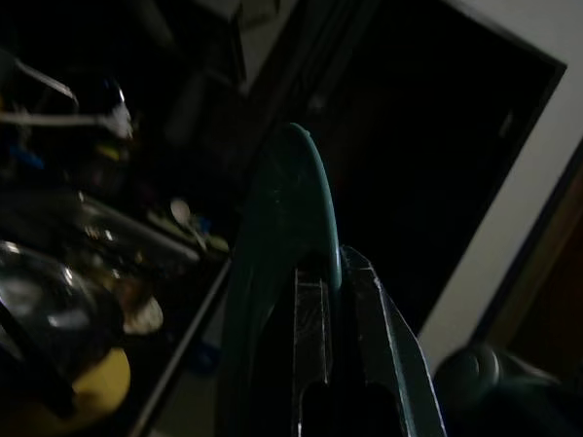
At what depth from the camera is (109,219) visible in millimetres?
1075

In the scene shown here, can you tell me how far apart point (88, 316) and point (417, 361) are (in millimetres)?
399

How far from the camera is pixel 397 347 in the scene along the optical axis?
0.071 meters

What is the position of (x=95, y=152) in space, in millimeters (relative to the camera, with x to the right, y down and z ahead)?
(-518, -175, 1034)

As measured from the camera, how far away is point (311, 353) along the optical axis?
6.8 cm

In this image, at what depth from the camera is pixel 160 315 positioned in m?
0.632

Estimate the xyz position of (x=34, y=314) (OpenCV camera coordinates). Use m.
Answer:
(-0.241, 0.090, 0.367)

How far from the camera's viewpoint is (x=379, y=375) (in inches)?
2.56

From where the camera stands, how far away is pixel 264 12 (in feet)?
3.269

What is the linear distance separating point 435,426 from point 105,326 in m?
0.395

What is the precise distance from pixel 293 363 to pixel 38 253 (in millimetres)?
453

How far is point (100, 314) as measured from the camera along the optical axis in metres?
0.400

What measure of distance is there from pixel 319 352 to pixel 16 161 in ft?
3.367

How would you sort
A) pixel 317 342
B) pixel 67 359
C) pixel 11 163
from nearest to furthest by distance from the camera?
pixel 317 342 → pixel 67 359 → pixel 11 163

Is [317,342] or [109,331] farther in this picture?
[109,331]

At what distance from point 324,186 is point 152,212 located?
125.7 cm

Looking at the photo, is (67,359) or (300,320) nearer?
(300,320)

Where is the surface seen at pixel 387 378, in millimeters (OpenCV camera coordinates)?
(16, 26, 65)

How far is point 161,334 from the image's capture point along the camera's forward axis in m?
0.605

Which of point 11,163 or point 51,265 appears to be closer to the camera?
point 51,265

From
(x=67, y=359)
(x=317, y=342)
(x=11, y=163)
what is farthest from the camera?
(x=11, y=163)

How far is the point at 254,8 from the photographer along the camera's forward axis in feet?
3.045
